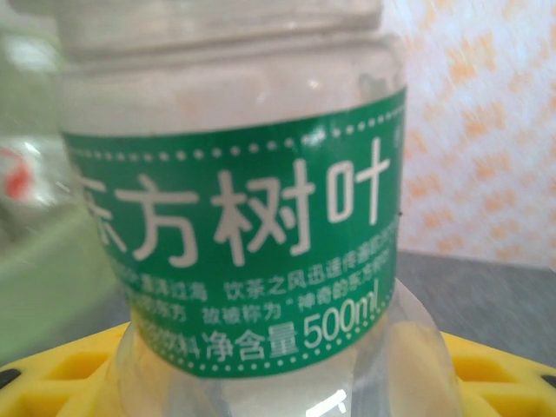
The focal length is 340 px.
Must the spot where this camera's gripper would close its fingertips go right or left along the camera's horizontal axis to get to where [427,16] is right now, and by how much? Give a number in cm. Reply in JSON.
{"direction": "right", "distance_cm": 14.7}

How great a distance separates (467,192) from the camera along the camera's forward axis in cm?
52.8

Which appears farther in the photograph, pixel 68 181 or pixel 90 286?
pixel 68 181

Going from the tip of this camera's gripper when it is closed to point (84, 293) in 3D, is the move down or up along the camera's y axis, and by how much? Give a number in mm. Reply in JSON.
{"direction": "down", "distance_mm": 22}

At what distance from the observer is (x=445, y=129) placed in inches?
17.05

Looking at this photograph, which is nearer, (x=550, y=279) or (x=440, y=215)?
(x=440, y=215)

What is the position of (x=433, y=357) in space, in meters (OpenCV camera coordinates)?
(0.033, 0.030, 0.069)

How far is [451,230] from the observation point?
0.607m

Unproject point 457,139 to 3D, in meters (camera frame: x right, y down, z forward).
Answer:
(0.241, -0.092, 0.445)

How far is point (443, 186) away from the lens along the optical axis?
0.516 metres

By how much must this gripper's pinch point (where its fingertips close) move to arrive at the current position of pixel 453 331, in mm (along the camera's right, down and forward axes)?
(297, 167, 467)

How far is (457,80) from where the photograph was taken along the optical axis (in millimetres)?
380

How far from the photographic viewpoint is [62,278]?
19.5cm

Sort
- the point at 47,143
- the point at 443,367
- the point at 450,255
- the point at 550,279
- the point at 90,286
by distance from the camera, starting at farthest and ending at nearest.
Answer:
the point at 550,279 → the point at 450,255 → the point at 47,143 → the point at 90,286 → the point at 443,367

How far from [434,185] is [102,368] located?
20.85 inches

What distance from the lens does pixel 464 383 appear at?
6.0cm

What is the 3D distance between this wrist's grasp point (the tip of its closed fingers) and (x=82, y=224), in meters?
0.148

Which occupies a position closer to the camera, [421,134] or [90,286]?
[90,286]

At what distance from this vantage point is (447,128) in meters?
0.431

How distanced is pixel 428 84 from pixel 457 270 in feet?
1.351

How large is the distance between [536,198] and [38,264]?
66.1 centimetres

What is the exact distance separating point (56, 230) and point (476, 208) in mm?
590

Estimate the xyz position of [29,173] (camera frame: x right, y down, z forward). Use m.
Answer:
(-0.183, -0.027, 0.253)

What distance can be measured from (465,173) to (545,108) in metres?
0.121

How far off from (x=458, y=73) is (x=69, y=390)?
1.426 feet

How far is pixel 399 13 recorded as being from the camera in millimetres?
323

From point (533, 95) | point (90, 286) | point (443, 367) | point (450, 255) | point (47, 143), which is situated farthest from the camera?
point (450, 255)
